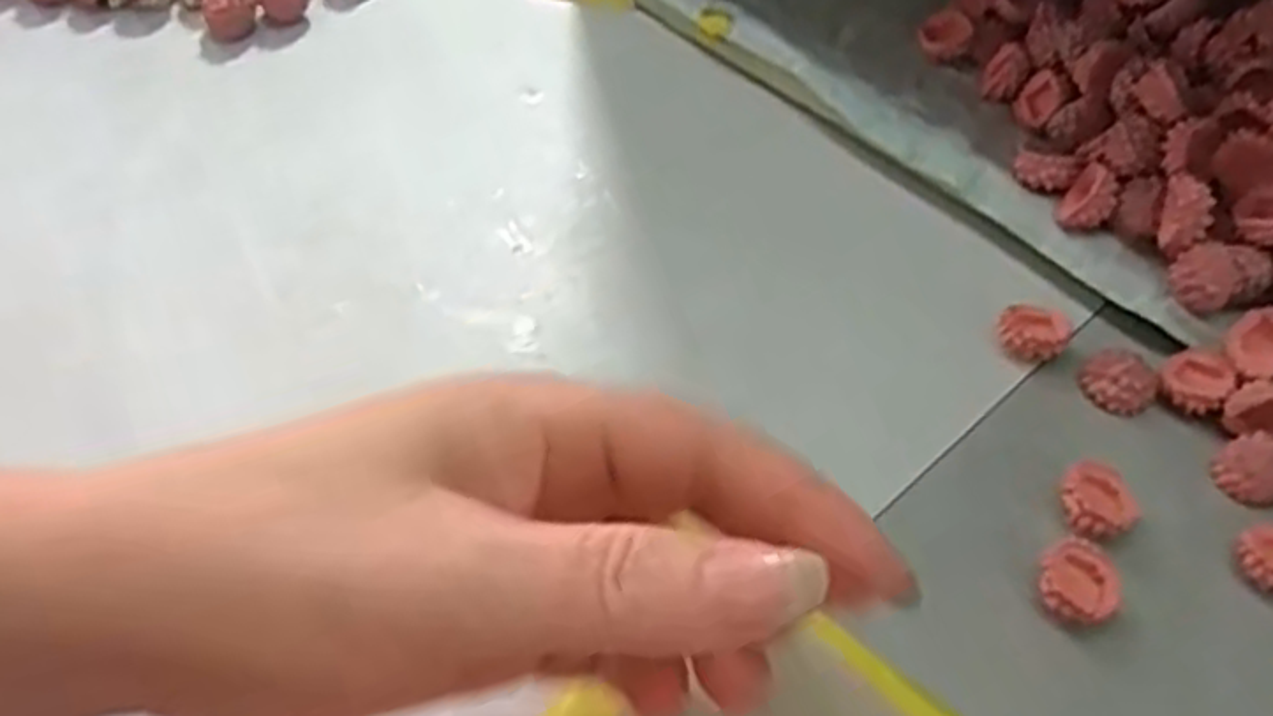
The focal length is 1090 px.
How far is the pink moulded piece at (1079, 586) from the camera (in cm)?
26.9
